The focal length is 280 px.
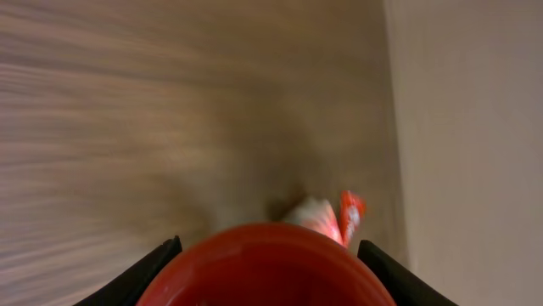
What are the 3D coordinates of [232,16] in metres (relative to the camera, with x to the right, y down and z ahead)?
(-0.031, -0.116, 0.236)

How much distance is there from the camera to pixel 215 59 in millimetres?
222

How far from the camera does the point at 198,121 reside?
21.0cm

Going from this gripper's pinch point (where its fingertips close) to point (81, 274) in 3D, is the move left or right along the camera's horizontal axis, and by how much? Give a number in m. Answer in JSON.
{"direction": "left", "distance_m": 0.107}

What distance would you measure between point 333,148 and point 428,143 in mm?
196

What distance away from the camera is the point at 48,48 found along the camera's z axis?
0.15m

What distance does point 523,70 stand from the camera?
1.129 ft

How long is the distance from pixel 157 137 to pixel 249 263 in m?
0.14

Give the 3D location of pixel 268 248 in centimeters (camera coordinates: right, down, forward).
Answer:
(0.0, 2.8, 7.9)

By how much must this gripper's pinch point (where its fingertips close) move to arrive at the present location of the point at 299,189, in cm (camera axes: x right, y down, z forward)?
(3.2, 0.4, 19.0)

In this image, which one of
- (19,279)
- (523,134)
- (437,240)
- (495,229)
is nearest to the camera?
(19,279)

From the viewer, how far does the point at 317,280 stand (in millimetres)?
80

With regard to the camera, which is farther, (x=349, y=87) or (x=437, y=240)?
(x=437, y=240)

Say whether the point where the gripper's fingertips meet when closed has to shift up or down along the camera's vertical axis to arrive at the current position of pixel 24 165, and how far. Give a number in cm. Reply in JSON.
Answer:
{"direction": "up", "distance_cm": 2.8}

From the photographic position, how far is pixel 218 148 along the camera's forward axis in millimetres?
220

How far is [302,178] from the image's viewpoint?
11.37 inches

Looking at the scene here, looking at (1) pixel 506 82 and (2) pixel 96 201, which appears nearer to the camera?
(2) pixel 96 201

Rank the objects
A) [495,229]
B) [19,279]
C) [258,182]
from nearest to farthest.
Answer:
[19,279], [258,182], [495,229]

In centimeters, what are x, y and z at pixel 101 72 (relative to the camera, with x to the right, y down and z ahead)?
(-10.2, -4.8, 16.6)

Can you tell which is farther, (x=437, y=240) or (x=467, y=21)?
(x=437, y=240)

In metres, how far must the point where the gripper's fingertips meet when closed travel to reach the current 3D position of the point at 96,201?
0.12

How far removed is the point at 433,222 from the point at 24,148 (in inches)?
19.50

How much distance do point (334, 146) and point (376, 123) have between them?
0.12 m

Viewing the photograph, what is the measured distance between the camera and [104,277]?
0.533ft

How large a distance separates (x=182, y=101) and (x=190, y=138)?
0.03 meters

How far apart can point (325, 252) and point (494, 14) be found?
44.5 centimetres

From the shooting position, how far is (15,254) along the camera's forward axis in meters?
0.14
